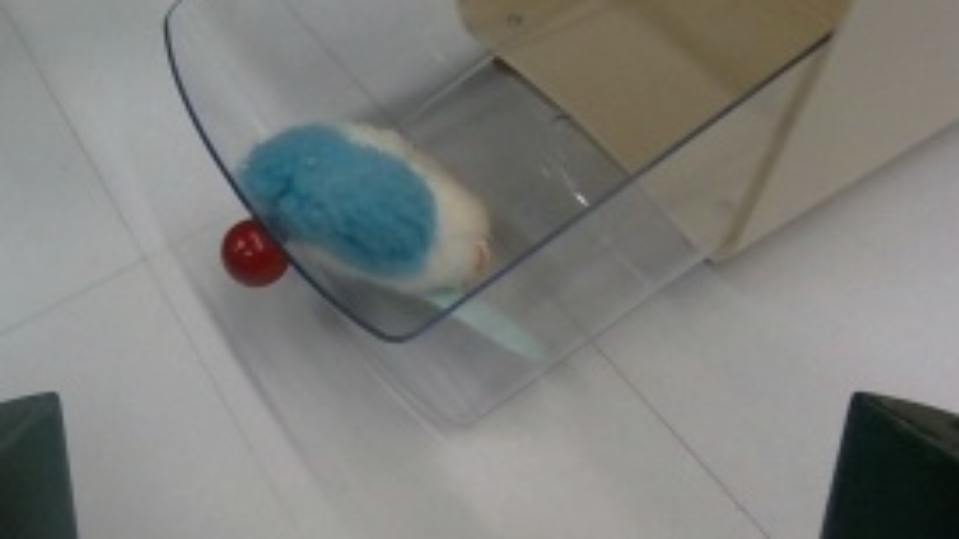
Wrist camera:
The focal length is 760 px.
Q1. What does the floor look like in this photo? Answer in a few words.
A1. Pale floor with thin seams

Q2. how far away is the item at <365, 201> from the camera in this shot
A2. 17.0 cm.

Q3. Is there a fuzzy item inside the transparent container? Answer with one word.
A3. Yes

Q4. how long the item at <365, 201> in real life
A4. 6.2 cm.

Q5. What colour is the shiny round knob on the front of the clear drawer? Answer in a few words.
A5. Red

